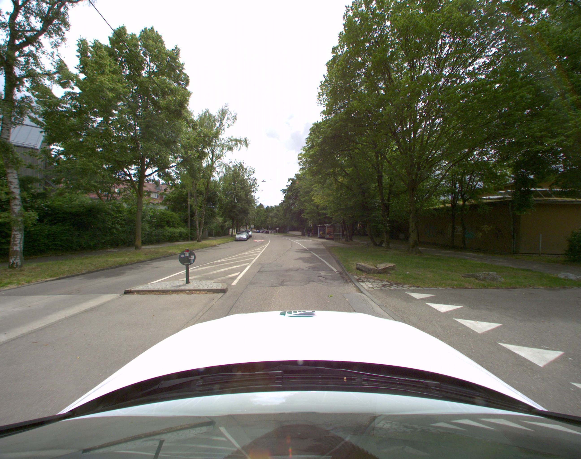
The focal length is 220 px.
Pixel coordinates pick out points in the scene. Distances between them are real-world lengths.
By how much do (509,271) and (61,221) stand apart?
68.6 ft

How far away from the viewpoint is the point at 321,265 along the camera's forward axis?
9.52 metres

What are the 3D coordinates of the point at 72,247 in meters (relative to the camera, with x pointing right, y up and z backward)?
(-12.50, -1.05, -12.25)

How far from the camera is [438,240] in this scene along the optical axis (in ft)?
76.8

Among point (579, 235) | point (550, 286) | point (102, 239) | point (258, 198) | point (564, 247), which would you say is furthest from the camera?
point (258, 198)

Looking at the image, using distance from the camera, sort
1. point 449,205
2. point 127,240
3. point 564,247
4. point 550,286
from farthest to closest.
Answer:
point 449,205, point 127,240, point 564,247, point 550,286

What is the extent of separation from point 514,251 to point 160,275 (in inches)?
847

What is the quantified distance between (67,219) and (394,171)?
1732cm

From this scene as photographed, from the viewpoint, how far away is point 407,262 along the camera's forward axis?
31.0 feet

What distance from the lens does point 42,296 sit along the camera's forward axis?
16.6ft

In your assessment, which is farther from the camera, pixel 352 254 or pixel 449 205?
pixel 449 205

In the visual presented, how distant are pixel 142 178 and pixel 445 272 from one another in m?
15.7

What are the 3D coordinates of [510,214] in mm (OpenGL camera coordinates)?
(15579, 973, -15692)

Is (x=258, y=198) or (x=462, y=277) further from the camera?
(x=258, y=198)

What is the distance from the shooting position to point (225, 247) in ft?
66.5

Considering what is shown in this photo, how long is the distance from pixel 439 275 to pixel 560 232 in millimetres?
16030

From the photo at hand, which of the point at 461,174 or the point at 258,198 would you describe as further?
the point at 258,198

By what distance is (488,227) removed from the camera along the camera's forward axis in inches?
685

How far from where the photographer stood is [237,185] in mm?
38672

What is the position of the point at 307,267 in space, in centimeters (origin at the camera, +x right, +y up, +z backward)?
(52, -159, -895)

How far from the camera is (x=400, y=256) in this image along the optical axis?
12.4 metres

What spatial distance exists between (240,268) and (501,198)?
22646mm

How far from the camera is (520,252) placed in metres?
14.9
